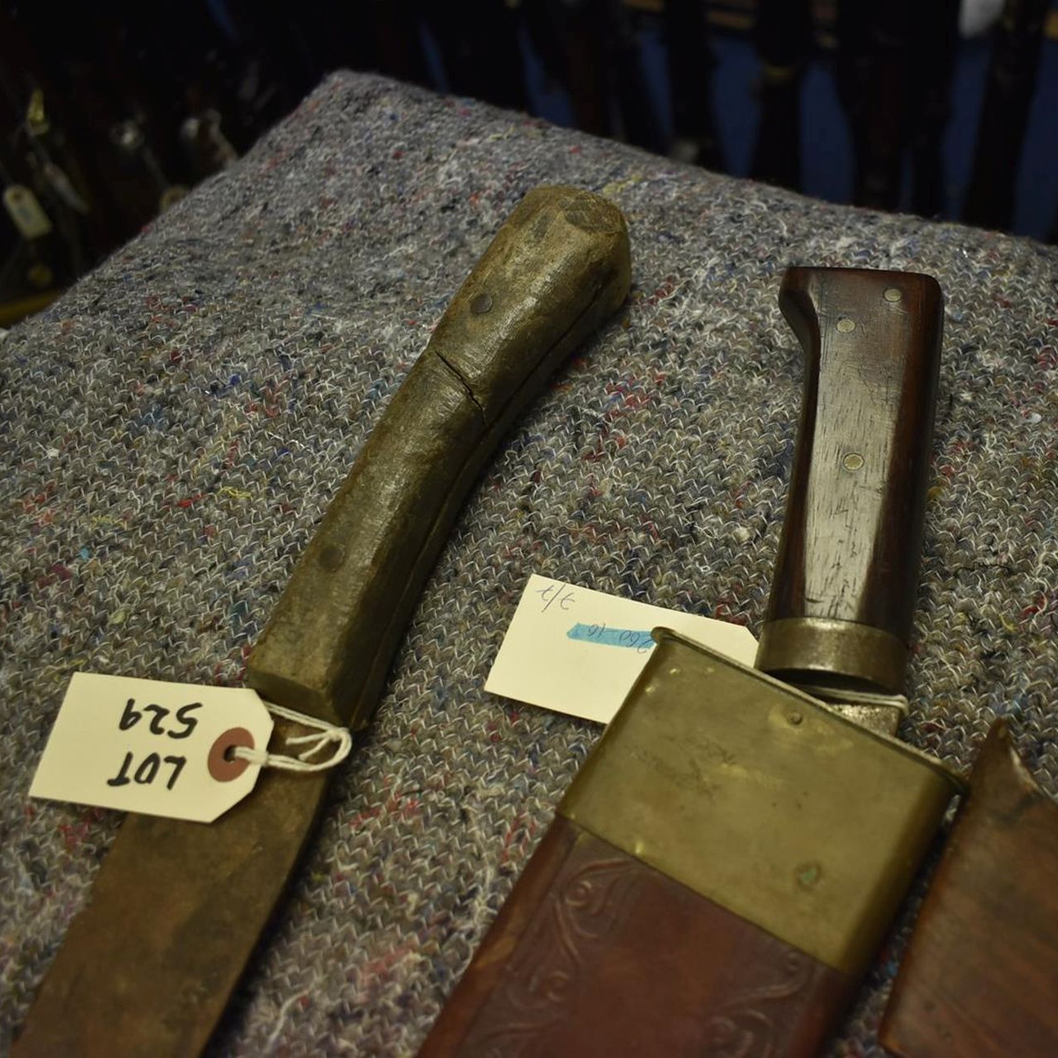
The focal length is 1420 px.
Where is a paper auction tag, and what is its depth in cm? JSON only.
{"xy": [592, 647], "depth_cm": 31.9}
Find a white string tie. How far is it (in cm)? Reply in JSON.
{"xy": [301, 740], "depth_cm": 30.2}
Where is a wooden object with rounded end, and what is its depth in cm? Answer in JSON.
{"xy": [440, 452], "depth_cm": 31.9}
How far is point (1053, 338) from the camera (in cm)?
35.9
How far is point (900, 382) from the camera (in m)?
0.312
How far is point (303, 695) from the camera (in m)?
0.298
